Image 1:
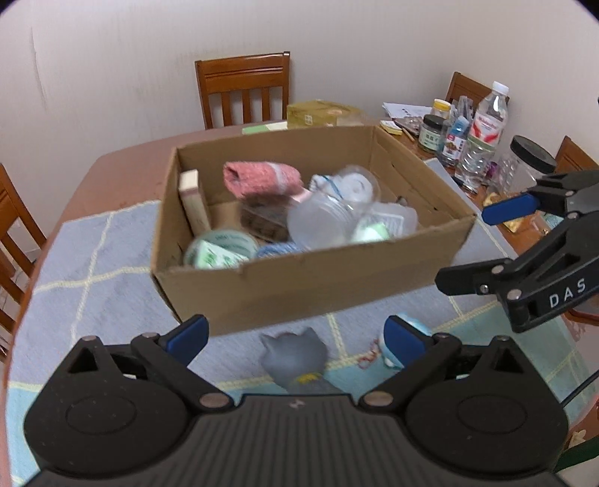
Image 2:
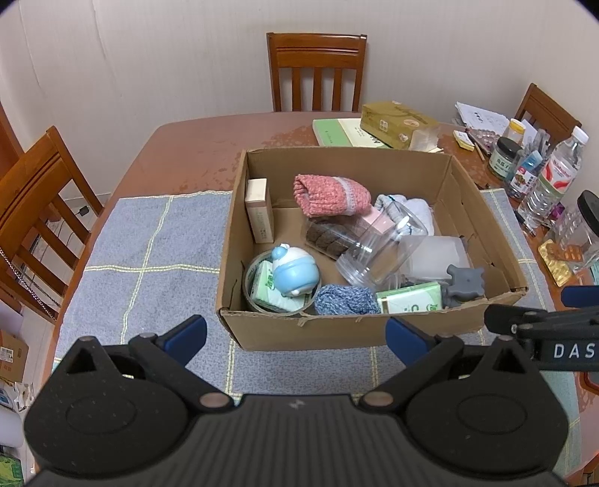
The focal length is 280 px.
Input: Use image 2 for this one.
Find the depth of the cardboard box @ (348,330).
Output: The scene depth at the cardboard box @ (348,330) is 21.8 cm.
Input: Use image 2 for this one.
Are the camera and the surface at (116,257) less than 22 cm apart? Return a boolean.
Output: False
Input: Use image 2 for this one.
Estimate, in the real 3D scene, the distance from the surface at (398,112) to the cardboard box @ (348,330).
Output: A string stretched from the surface at (398,112) to the cardboard box @ (348,330) would measure 42.0 cm.
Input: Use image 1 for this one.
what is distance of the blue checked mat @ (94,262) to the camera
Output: From where the picture was taken, the blue checked mat @ (94,262) is about 31.5 cm away.
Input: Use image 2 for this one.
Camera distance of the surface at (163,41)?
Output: Measured from the camera, the surface at (163,41) is 80.1 cm away.
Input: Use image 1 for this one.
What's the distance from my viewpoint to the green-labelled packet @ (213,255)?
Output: The camera is separated from the green-labelled packet @ (213,255) by 27.1 cm.
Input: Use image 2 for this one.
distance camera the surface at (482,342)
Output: From where the picture was taken, the surface at (482,342) is about 27.5 cm away.
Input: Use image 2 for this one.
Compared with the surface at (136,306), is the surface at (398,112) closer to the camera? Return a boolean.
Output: False
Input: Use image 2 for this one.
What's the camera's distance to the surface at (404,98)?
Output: The scene depth at the surface at (404,98) is 104.6 cm.
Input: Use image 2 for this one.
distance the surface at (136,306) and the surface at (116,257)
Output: As the crow flies, the surface at (136,306) to the surface at (116,257) is 10.1 cm.
